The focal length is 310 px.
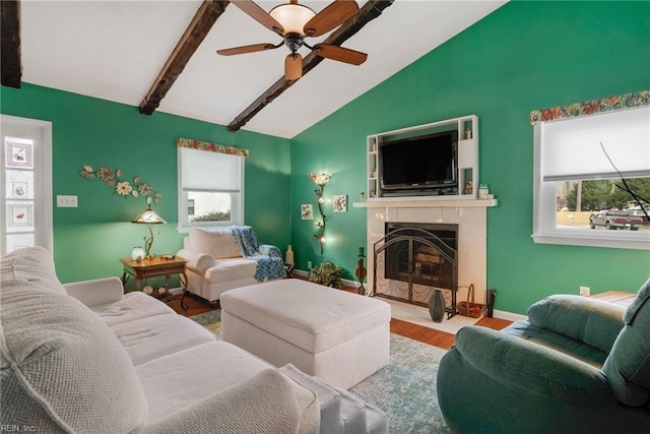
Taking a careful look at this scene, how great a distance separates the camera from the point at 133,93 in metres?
3.69

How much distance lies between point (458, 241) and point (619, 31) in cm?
229

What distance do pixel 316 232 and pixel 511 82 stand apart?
3.36 meters

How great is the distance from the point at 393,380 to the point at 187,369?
1.40 m

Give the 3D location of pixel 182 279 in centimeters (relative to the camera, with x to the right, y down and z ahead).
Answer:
(-190, 82, 406)

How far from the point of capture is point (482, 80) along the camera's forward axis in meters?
3.35

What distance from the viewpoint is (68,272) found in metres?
3.52

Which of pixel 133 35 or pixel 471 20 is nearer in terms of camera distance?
pixel 133 35

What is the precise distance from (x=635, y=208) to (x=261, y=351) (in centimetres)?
331

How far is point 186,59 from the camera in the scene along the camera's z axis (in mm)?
3039

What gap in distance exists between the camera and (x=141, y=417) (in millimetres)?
750

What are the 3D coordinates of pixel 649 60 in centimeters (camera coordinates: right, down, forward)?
(263, -127, 248)

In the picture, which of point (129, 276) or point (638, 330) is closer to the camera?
point (638, 330)

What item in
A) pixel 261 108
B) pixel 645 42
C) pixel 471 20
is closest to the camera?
pixel 645 42

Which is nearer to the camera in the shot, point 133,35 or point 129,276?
point 133,35

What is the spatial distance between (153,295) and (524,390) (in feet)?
12.6

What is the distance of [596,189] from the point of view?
2799mm

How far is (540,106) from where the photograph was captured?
9.77 feet

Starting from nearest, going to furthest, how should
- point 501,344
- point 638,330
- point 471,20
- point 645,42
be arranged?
point 638,330 < point 501,344 < point 645,42 < point 471,20

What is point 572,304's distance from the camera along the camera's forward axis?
5.67 feet

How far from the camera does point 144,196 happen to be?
13.2 feet

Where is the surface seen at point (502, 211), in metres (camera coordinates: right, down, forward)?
(1.89, -0.05, 3.25)

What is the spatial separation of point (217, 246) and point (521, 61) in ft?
13.7
